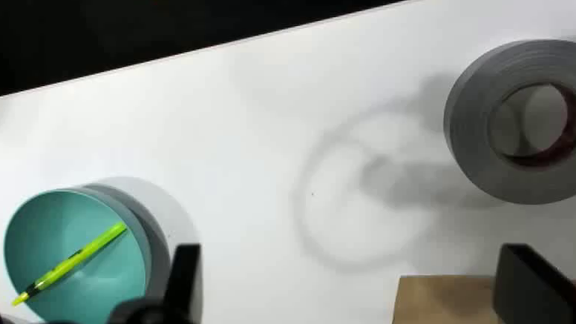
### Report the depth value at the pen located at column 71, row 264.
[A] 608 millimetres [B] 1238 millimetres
A

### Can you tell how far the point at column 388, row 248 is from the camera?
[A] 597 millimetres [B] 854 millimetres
A

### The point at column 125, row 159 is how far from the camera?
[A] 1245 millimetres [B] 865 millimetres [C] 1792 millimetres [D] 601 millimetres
D

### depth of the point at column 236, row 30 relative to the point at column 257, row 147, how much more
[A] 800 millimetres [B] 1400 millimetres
A

